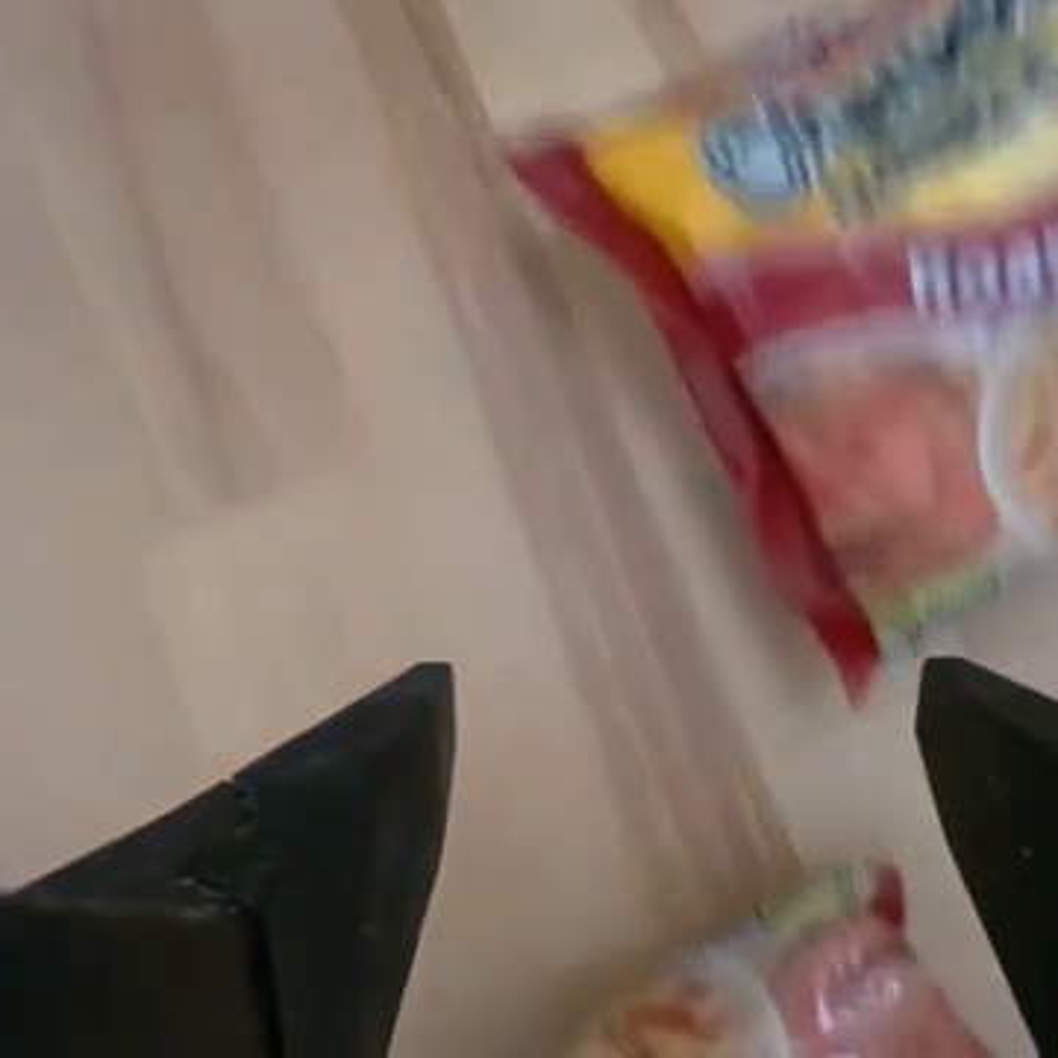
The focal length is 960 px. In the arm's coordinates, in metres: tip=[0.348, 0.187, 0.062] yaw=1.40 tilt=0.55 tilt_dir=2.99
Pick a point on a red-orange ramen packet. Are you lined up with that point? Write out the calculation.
Red-orange ramen packet: pixel (983, 230)
Spot straight below the gripper: (655, 705)
Gap right in the picture: about 0.056 m
Gap up in the picture: about 0.081 m
Picture right, in the arm's axes = (cos(yaw), sin(yaw)) = (cos(1.40), sin(1.40)) = (0.170, 0.985)
Picture up, in the arm's axes = (-sin(yaw), cos(yaw)) = (-0.985, 0.170)
Move = gap right * picture right + gap up * picture up = 0.056 * (0.170, 0.985) + 0.081 * (-0.985, 0.170) = (-0.070, 0.069) m
Target = tip + move = (0.348, 0.187) + (-0.070, 0.069) = (0.278, 0.256) m
Distance to move = sqrt((-0.070)^2 + 0.069^2) = 0.098 m
Lined up (within 0.02 m)? 0.098 >= 0.02, so no
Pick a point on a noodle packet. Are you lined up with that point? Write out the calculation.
Noodle packet: pixel (812, 985)
Spot straight below the gripper: (655, 705)
Gap right in the picture: about 0.022 m
Gap up in the picture: about -0.042 m
Picture right, in the arm's axes = (cos(yaw), sin(yaw)) = (cos(1.40), sin(1.40)) = (0.170, 0.985)
Picture up, in the arm's axes = (-sin(yaw), cos(yaw)) = (-0.985, 0.170)
Move = gap right * picture right + gap up * picture up = 0.022 * (0.170, 0.985) + (-0.042) * (-0.985, 0.170) = (0.045, 0.015) m
Target = tip + move = (0.348, 0.187) + (0.045, 0.015) = (0.393, 0.202) m
Distance to move = sqrt(0.045^2 + 0.015^2) = 0.047 m
Lined up (within 0.02 m)? 0.047 >= 0.02, so no
